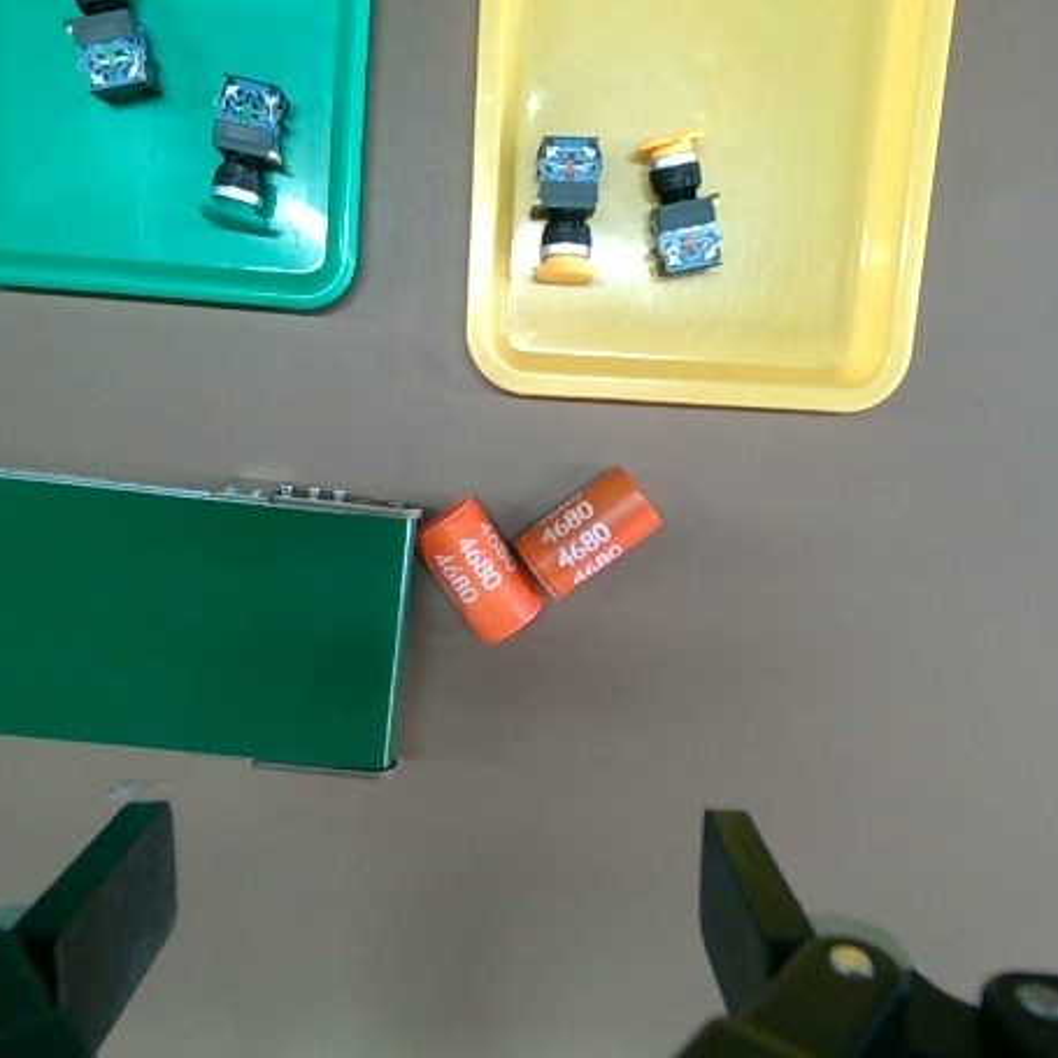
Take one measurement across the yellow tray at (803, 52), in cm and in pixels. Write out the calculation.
Real size ~ 26.4 cm
Edge pixels: (476, 156), (931, 178)
Size in the image = sqrt((931 - 476)**2 + (178 - 156)**2) = 456 px
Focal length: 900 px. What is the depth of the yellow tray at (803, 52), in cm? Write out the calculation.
Distance from the camera = focal length * real size / size in the image = 900 * 26.4 / 456 = 52.1 cm
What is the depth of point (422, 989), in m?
0.625
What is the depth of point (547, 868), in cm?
61.2
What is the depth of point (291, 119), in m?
0.527
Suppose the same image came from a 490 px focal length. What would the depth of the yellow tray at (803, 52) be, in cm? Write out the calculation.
Distance from the camera = focal length * real size / size in the image = 490 * 26.4 / 456 = 28.4 cm
